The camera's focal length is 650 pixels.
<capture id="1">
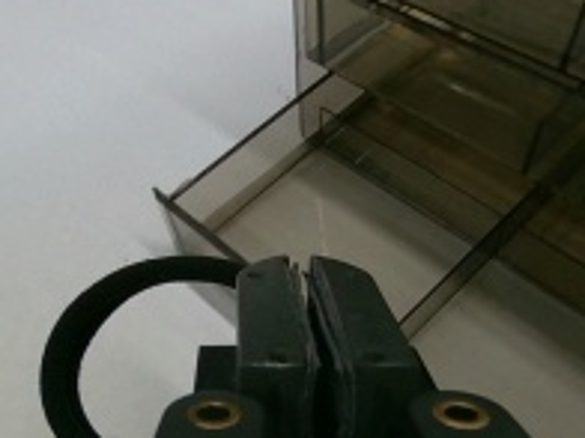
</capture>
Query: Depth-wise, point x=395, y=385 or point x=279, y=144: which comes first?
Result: Point x=395, y=385
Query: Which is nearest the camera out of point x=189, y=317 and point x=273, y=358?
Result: Point x=273, y=358
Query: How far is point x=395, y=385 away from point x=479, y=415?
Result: 0.4 inches
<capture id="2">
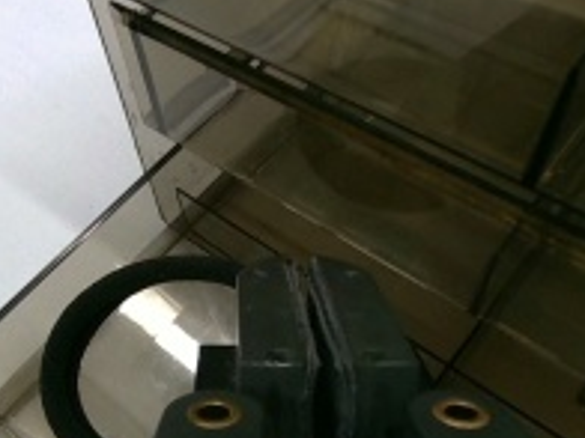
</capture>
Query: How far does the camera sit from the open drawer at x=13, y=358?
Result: 5.2 inches
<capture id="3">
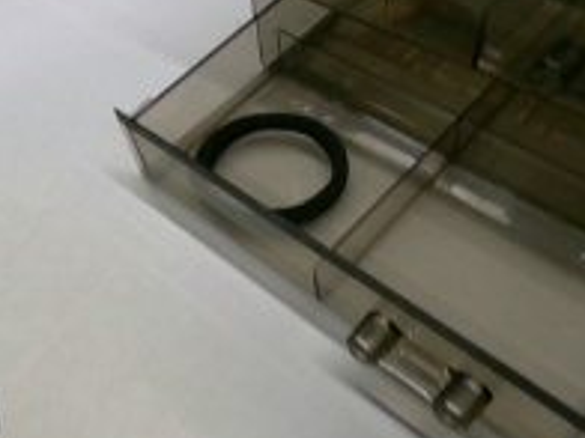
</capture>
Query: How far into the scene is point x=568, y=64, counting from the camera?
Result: 6.1 inches
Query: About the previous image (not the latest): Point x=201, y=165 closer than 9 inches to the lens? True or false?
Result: True
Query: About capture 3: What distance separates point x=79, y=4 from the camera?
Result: 11.3 inches
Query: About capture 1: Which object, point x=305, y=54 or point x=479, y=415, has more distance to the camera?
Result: Point x=305, y=54
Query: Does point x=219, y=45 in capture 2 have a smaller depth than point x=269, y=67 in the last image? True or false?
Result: True
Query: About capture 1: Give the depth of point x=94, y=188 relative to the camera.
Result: 9.3 inches
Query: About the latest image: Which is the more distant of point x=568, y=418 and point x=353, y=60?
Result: Point x=353, y=60
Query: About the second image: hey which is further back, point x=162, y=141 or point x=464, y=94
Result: Point x=162, y=141
